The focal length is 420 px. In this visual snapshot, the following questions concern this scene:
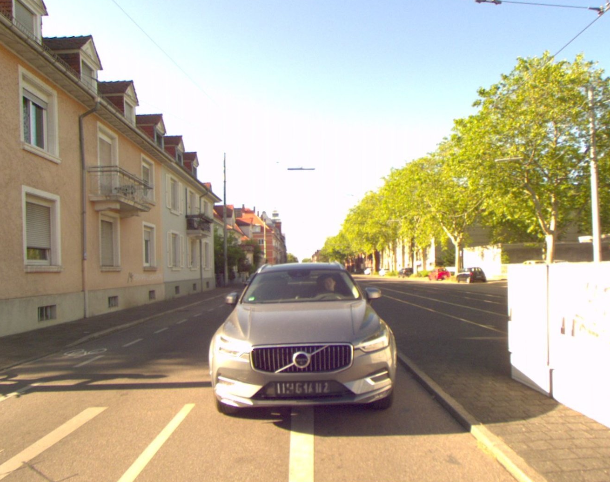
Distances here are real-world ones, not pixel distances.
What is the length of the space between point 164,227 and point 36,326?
11430 mm

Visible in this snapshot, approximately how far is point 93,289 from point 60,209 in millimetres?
3134

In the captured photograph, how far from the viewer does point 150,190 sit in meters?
17.5

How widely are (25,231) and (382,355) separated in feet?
36.6

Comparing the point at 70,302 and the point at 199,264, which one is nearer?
the point at 70,302

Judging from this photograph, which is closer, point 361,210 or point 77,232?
point 77,232

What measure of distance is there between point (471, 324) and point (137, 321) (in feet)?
34.2

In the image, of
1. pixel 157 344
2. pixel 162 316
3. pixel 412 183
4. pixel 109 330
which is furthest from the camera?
pixel 412 183

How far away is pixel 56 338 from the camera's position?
10512mm

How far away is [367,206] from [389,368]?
7449cm

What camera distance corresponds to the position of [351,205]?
7957cm

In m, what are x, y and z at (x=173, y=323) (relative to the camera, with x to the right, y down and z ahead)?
(-4.42, 2.79, 13.91)

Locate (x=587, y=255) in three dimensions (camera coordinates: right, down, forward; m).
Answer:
(28.87, 1.64, 44.00)

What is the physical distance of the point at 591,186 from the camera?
2819 centimetres

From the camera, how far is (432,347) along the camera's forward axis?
26.1ft

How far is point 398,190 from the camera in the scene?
163 feet

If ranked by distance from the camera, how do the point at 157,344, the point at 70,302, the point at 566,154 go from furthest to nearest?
the point at 566,154, the point at 70,302, the point at 157,344

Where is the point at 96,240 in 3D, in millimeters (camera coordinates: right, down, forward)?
(-7405, 14, 14839)

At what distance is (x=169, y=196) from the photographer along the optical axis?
2335cm

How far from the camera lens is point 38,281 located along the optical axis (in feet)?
37.5

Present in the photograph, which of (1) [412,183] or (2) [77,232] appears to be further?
(1) [412,183]

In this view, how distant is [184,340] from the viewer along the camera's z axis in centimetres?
1050

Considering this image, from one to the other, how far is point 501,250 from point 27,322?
42103 mm
